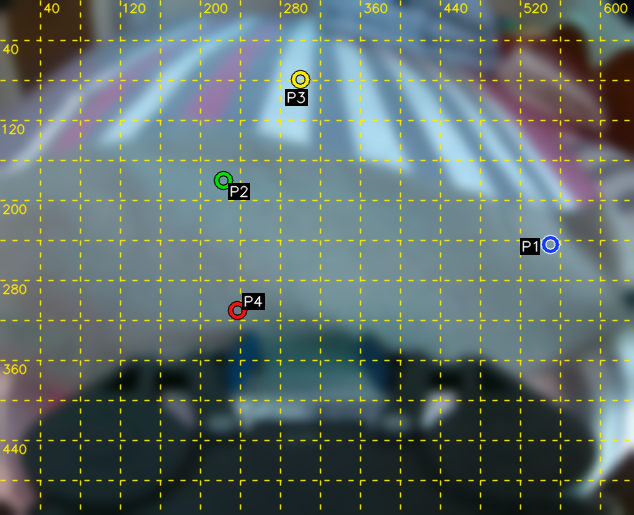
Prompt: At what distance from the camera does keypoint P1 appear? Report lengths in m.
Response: about 0.241 metres

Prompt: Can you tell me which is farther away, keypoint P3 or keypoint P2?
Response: keypoint P3

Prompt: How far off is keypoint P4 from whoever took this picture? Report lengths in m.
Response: about 0.162 metres

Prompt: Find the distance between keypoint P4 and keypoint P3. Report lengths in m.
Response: about 0.369 metres

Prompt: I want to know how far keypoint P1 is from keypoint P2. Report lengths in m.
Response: about 0.332 metres

